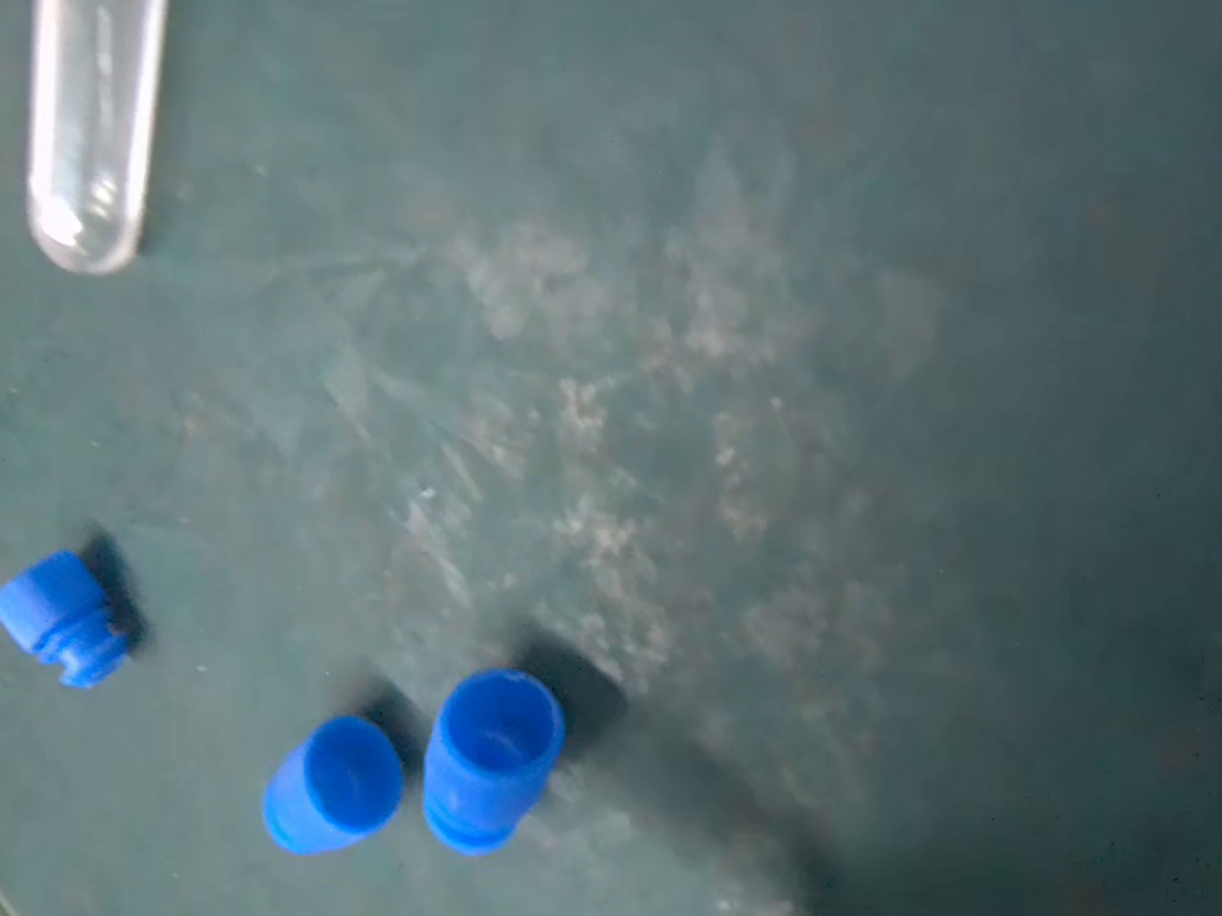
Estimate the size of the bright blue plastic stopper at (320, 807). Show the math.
Real size: about 2.0 cm
Edges: (281, 846), (388, 740)
Size in pixels = sqrt((388 - 281)^2 + (846 - 740)^2) = 151 px
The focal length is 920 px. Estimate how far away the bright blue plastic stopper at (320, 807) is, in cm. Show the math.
Distance from the camera = focal length * real size / size in pixels = 920 * 2.0 / 151 = 12.2 cm
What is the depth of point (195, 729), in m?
0.162
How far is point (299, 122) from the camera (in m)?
0.115
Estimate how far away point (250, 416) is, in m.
0.134
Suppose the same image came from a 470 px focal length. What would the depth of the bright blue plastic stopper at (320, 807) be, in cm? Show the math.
Distance from the camera = focal length * real size / size in pixels = 470 * 2.0 / 151 = 6.2 cm
